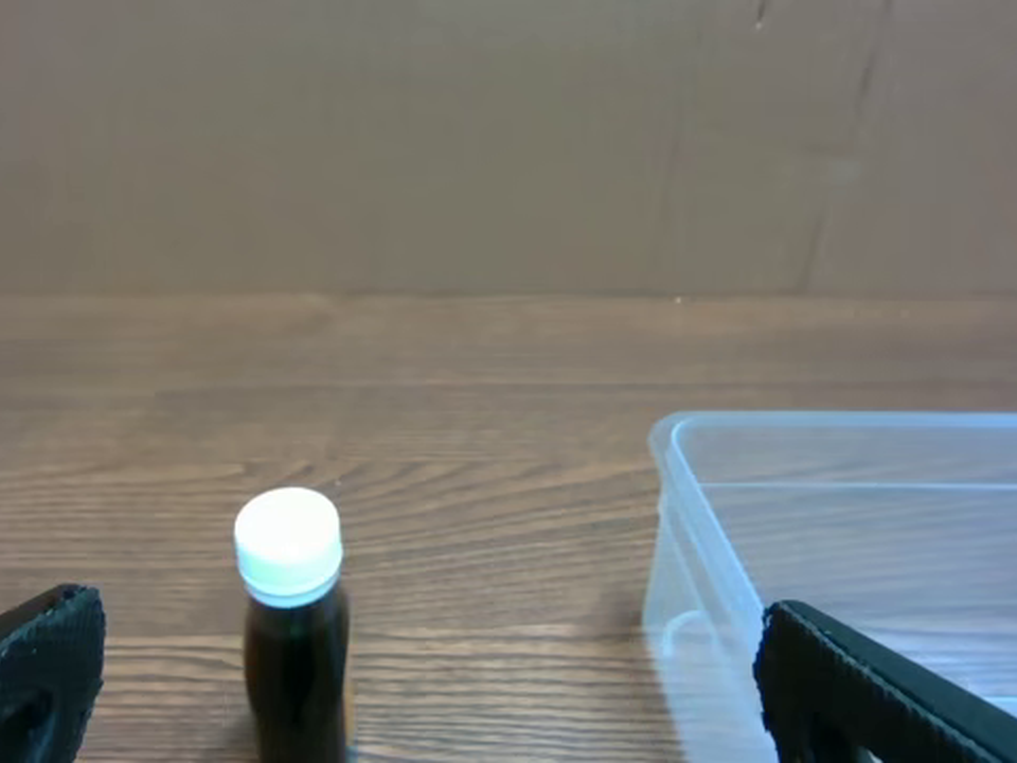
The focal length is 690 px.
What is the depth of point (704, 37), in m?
0.523
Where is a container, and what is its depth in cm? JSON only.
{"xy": [914, 520], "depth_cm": 28.8}
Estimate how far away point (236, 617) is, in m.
0.303
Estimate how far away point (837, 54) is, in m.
0.533
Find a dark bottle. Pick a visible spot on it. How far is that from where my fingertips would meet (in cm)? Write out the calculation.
Where the fingertips would meet: pixel (421, 627), depth ≈ 9.5 cm
Dark bottle: pixel (287, 528), depth ≈ 19.3 cm
Forward = object depth - fingertip depth = 19.3 - 9.5 = 9.8 cm
Right of the fingertips ≈ -3.9 cm
Down from the fingertips ≈ 0.7 cm
Distance = sqrt(forward^2 + right^2 + down^2) = sqrt(9.8^2 + (-3.9)^2 + 0.7^2) = 10.6 cm
